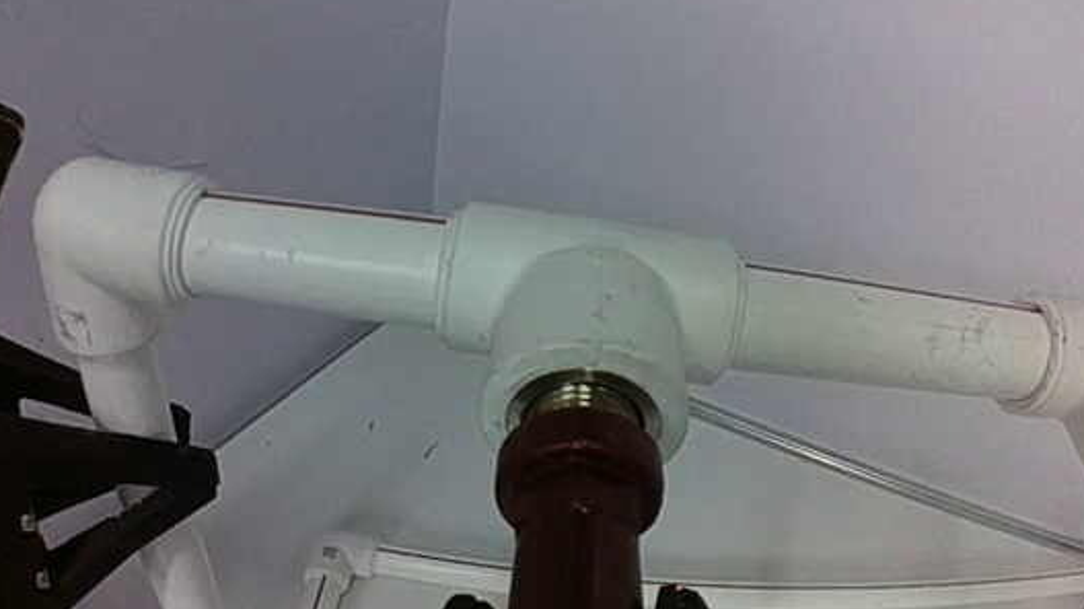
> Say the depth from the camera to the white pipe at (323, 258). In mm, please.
Estimated at 152 mm.
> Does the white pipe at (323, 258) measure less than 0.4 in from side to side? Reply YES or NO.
NO
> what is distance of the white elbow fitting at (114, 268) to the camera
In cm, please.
It's about 14.9 cm away.
